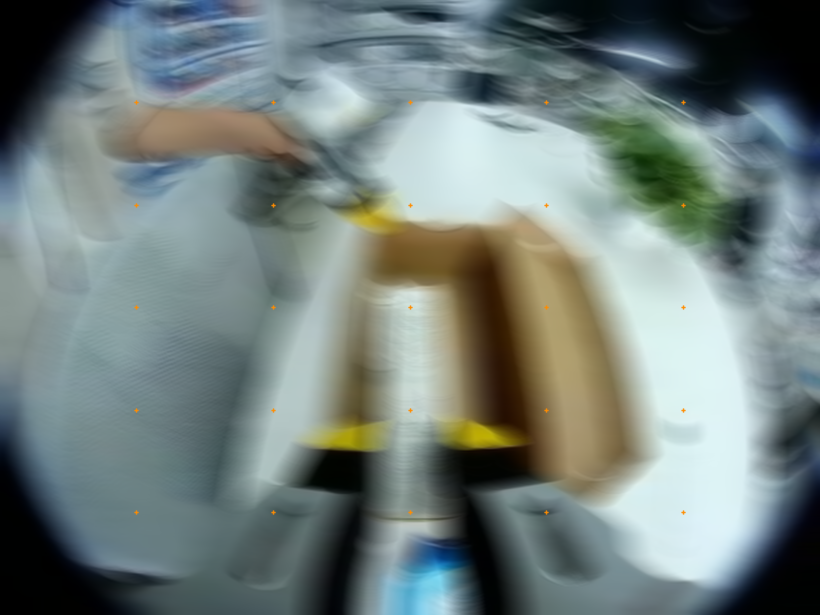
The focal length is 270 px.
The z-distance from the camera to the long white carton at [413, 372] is 12.3 centimeters.
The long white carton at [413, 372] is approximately 2.8 centimeters in width.
